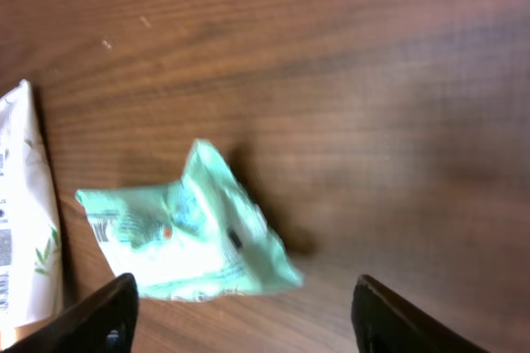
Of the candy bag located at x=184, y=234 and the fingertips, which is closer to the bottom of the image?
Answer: The fingertips.
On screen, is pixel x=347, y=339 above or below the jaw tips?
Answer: Below.
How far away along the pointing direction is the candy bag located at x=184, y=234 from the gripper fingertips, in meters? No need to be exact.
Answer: Approx. 0.06 meters.
